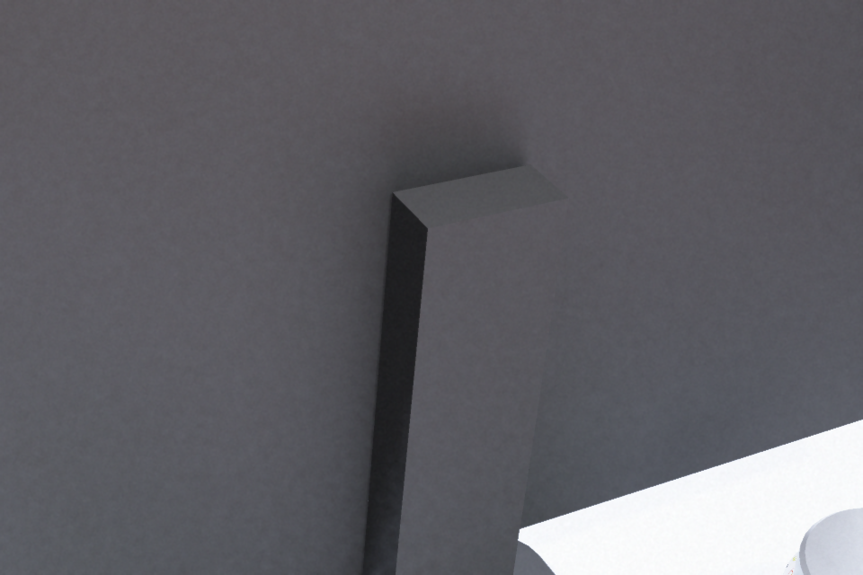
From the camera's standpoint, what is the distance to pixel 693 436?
694 mm

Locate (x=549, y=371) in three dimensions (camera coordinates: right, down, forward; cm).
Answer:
(4.6, 3.3, 62.5)

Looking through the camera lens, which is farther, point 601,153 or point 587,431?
point 587,431

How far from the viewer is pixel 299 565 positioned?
613mm

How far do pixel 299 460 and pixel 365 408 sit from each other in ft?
0.10

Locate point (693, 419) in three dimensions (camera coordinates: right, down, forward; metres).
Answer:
(0.113, 0.057, 0.687)

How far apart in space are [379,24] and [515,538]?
22.7cm

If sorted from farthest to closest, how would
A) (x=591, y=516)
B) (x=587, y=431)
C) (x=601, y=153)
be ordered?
(x=591, y=516) → (x=587, y=431) → (x=601, y=153)

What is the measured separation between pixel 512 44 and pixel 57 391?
187 mm

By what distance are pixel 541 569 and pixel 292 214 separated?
12.63 inches

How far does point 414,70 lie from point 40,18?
12.6 cm

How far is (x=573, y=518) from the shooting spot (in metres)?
0.83

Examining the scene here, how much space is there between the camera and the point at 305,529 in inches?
23.78

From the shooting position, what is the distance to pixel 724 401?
69.1cm

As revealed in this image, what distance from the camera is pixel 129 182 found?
19.09 inches

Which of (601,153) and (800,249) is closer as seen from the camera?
(601,153)

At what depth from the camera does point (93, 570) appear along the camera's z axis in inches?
22.10

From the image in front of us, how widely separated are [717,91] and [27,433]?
0.904 ft

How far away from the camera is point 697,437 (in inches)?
27.37

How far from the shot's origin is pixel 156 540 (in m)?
0.57

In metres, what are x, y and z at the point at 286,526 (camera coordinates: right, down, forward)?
(-0.055, 0.090, 0.598)

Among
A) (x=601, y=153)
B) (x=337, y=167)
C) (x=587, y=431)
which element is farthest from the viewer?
(x=587, y=431)
